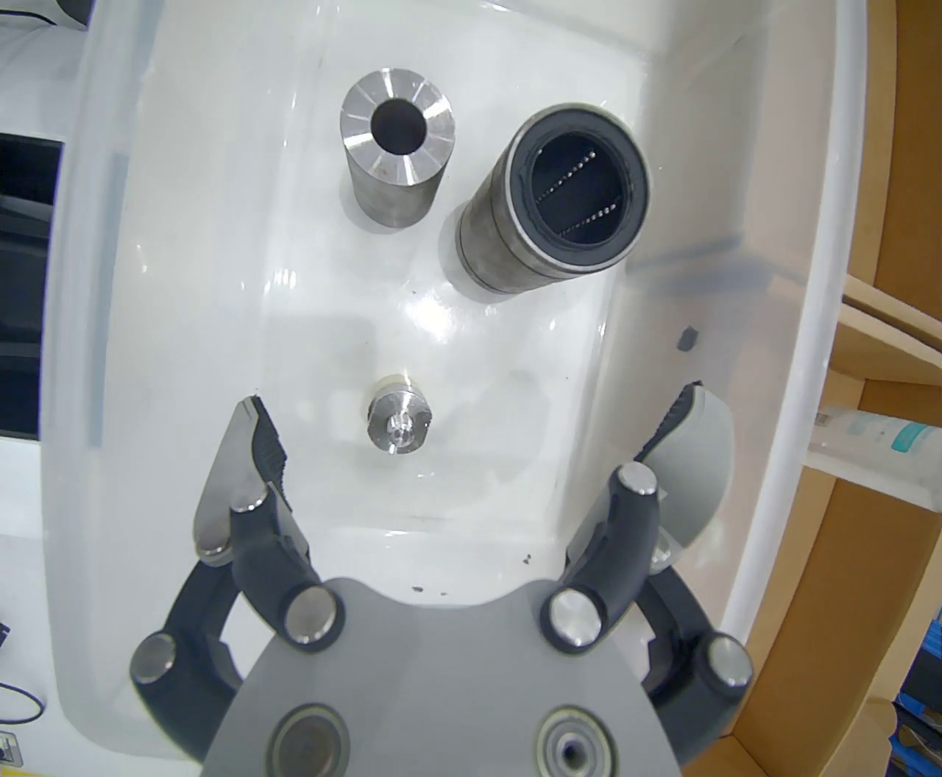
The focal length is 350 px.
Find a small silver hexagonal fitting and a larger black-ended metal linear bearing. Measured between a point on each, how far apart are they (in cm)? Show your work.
Small silver hexagonal fitting: pixel (398, 424), depth ≈ 12.9 cm
Larger black-ended metal linear bearing: pixel (559, 214), depth ≈ 14.6 cm
Offset across the image ≈ 10.7 cm
Depth offset = 14.6 − 12.9 = 1.7 cm
Distance = √(offset across the image² + depth offset²) = √(10.7² + 1.7²) = 10.8 cm
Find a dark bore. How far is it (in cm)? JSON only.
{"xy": [399, 126], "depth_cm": 11.7}
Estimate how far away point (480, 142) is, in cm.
16.6
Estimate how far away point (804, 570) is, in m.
0.245
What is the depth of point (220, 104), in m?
0.140
